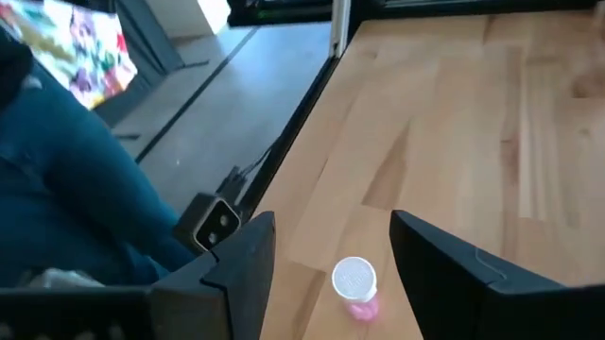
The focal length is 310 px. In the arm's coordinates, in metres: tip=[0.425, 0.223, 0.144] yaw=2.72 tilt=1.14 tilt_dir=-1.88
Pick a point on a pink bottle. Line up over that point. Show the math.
Pink bottle: pixel (356, 285)
Going straight down, the gripper lands at: (375, 337)
Gap right in the image ~ -0.003 m
Gap up in the image ~ 0.012 m
Image right, in the arm's axes = (cos(yaw), sin(yaw)) = (cos(2.72), sin(2.72)) = (-0.912, 0.409)
Image up, in the arm's axes = (-sin(yaw), cos(yaw)) = (-0.409, -0.912)
Move = gap right * image right + gap up * image up = -0.003 * (-0.912, 0.409) + 0.012 * (-0.409, -0.912) = (-0.002, -0.012) m
New position = tip + move = (0.425, 0.223) + (-0.002, -0.012) = (0.423, 0.211) m
Length of the move = sqrt((-0.002)**2 + (-0.012)**2) = 0.012 m
Lined up before the move (within 0.02 m)? 0.012 < 0.02, so yes
